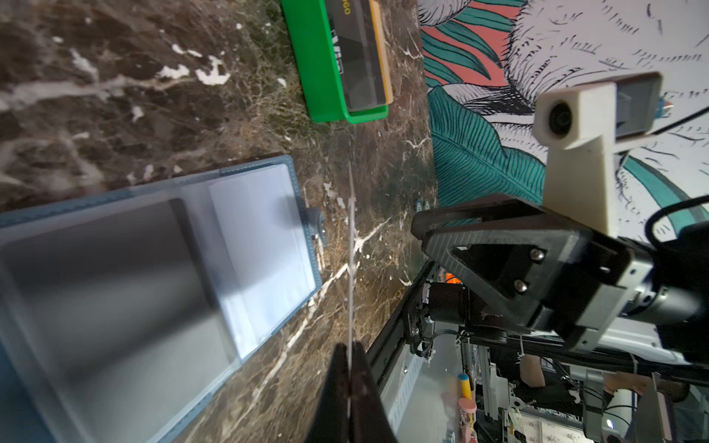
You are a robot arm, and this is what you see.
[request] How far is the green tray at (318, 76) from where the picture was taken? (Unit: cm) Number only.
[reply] 19.0
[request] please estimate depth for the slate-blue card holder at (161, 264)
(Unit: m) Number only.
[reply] 0.109
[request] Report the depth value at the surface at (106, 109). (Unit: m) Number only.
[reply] 0.103
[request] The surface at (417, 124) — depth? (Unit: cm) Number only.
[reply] 50.1
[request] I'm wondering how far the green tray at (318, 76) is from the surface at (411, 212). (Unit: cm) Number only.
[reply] 30.0
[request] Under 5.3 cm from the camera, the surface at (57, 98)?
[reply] no
